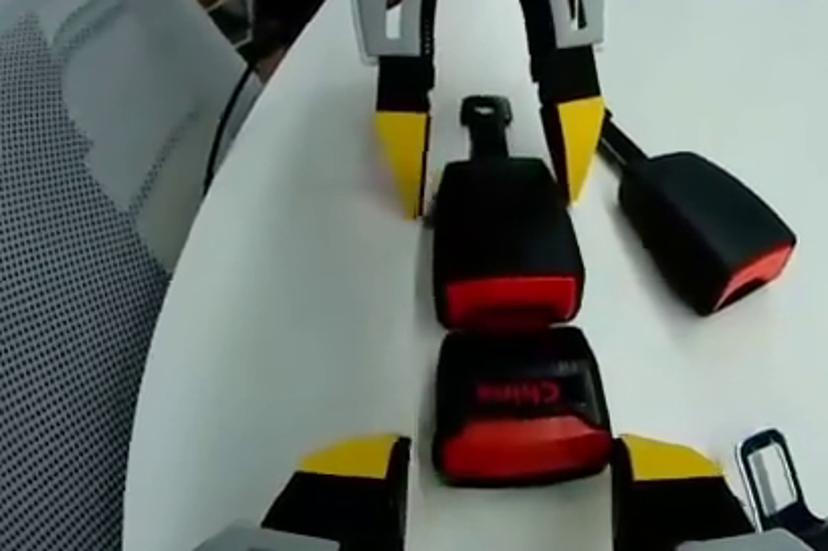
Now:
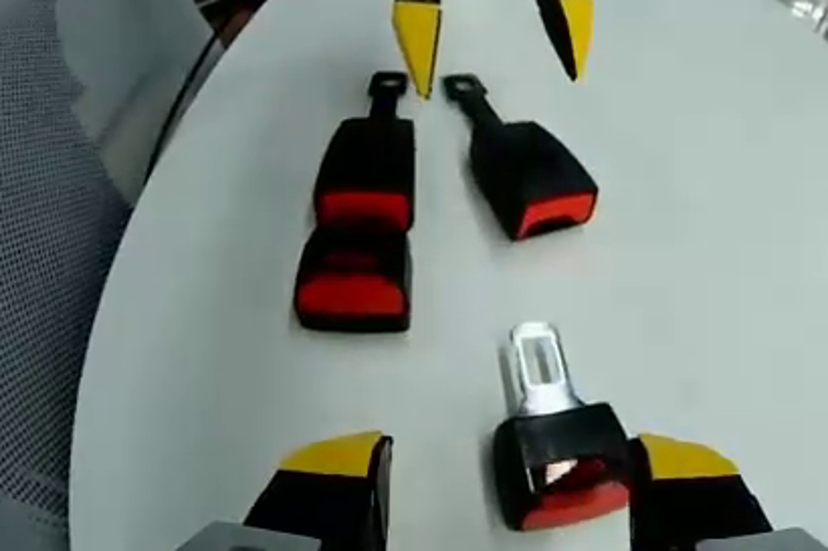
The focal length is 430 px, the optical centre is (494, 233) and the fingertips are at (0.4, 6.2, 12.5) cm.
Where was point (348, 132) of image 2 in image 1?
[452, 181]
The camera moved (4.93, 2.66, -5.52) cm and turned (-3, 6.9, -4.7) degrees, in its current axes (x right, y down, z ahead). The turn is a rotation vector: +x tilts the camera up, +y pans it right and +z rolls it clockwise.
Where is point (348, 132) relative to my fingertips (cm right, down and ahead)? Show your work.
Same point in image 1: (452, 181)
Lens distortion: too large to triangulate
Depth ≈ 22.3 cm
Right of the camera ≈ -8.0 cm
Down from the camera ≈ -5.6 cm
Offset = (right, down, depth) - fingertips = (-8.0, -5.6, 22.3) - (0.4, 6.2, 12.5) = (-8.4, -11.8, 9.8) cm
Between the fingers? no
